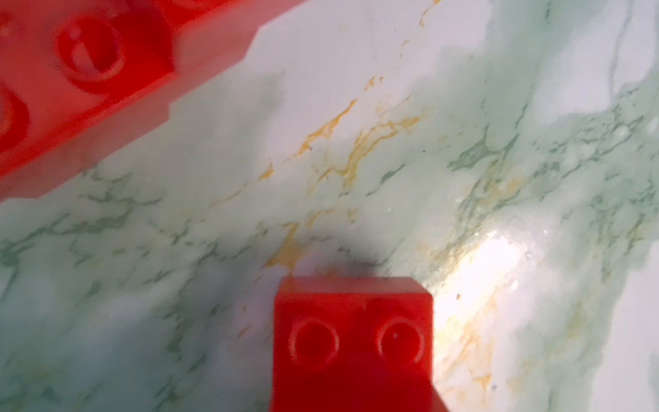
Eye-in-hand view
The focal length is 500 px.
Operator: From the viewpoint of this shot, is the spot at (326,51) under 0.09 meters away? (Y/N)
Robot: N
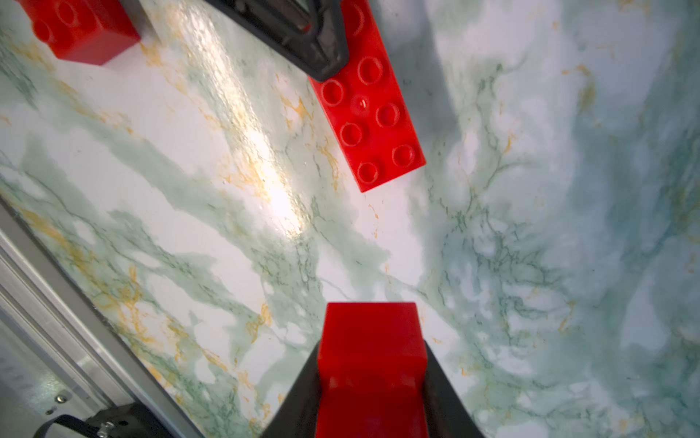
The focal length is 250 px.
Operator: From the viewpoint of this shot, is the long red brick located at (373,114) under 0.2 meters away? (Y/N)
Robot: Y
